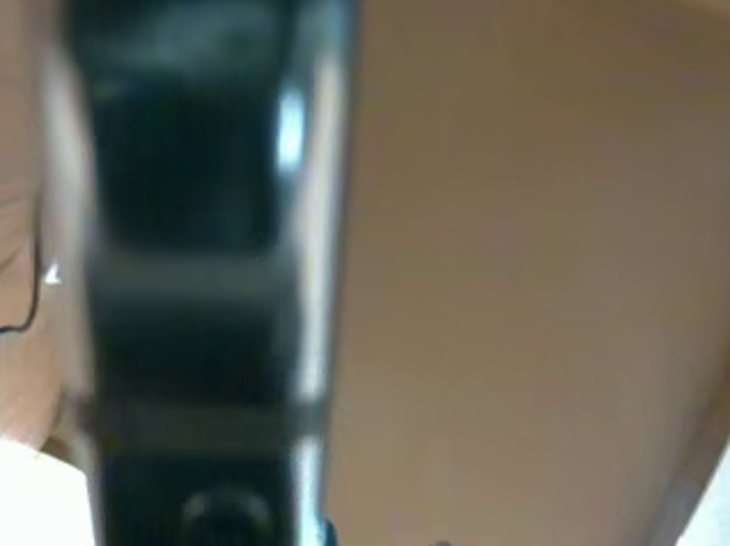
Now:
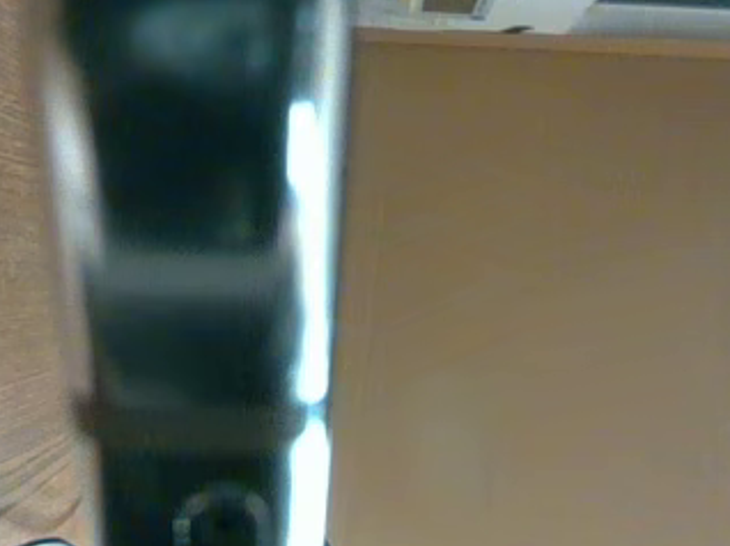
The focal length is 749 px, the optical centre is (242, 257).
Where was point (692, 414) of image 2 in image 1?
[556, 313]
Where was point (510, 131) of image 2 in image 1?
[476, 16]
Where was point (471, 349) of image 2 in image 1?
[384, 215]
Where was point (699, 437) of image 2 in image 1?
[556, 333]
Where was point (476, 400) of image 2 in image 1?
[376, 262]
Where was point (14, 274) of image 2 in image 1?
[9, 2]
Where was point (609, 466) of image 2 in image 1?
[474, 344]
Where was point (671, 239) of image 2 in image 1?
[587, 155]
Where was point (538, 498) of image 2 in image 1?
[406, 360]
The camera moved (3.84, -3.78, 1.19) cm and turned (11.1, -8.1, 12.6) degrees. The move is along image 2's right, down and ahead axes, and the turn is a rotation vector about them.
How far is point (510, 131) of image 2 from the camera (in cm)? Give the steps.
Match in image 1: (476, 16)
Lens distortion: small
Corrected for the turn = (476, 16) rotated by (-11.1, 8.1, -12.6) degrees = (539, 104)
Disparity in x = 539 - 510 = 29 px
Pixels from centre = 539 - 242 = 297 px
Depth = (focal length * move right - pixels from centre * move ahead) / disparity = (749 * 3.84 - 297 * 1.19) / 29 = (2876.16 - 353.43) / 29 = 2522.73 / 29 = 87.0 cm
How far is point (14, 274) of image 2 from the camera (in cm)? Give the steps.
Match in image 1: (9, 2)
Lens distortion: small
Corrected for the turn = (9, 2) rotated by (-11.1, 8.1, -12.6) degrees = (96, 202)
Disparity in x = 96 - 14 = 82 px
Pixels from centre = 96 - 242 = -146 px
Depth = (focal length * move right - pixels from centre * move ahead) / disparity = (749 * 3.84 - (-146) * 1.19) / 82 = (2876.16 - (-173.74)) / 82 = 3049.9 / 82 = 37.2 cm
